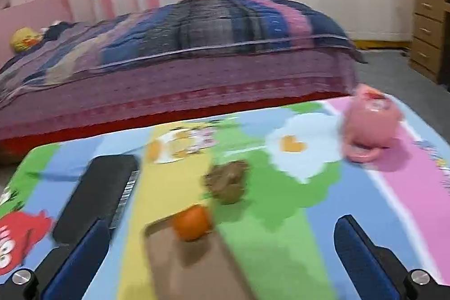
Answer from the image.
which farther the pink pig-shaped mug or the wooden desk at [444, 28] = wooden desk
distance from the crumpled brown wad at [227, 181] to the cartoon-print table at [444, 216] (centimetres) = 25.1
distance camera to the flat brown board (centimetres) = 21.0
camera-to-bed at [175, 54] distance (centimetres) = 101.9
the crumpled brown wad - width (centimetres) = 4.5
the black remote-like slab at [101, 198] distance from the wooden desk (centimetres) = 216.9
